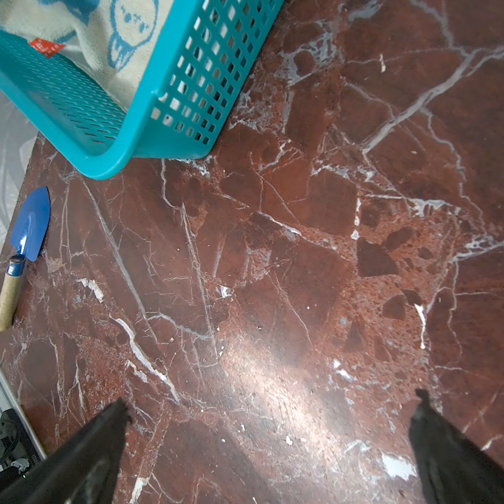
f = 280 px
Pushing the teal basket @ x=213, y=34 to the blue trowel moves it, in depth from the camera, farther
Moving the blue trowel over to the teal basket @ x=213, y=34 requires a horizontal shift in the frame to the right.
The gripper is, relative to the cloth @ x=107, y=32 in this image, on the right.
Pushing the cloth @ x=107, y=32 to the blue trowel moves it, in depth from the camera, farther
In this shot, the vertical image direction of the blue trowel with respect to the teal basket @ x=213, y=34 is down.
